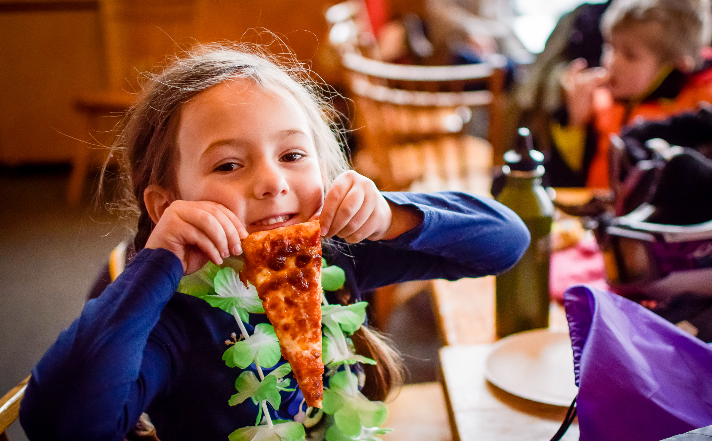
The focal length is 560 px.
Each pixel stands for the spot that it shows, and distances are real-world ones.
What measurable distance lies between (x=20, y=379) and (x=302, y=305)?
204cm

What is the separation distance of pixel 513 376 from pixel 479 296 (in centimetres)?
32

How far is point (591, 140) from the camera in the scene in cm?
206

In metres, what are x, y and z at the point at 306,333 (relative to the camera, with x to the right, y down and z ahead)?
(-0.05, 0.13, 0.62)

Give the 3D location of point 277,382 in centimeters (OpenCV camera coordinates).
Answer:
(-9, 20, 68)

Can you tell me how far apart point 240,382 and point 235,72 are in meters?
0.39

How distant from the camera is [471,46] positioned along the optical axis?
3.92m

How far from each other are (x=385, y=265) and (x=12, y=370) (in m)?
2.05

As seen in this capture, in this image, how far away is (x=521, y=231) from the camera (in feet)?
2.84

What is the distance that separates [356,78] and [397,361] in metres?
1.61

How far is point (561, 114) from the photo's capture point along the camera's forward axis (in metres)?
2.18

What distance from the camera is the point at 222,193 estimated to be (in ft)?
2.16

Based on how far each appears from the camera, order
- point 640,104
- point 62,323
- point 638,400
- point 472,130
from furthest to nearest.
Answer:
point 472,130, point 62,323, point 640,104, point 638,400

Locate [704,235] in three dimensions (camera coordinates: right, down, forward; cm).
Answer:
(56, 2, 90)

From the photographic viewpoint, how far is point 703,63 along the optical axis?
82.1 inches

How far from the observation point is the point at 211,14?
188 inches

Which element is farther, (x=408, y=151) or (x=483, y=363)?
(x=408, y=151)

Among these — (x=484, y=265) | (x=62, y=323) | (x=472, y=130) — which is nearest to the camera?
(x=484, y=265)

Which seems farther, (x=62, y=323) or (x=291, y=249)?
(x=62, y=323)

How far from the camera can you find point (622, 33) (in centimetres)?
202

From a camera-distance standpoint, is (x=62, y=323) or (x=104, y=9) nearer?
(x=62, y=323)

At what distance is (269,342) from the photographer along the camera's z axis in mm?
675

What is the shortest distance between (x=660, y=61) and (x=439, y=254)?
1670 millimetres
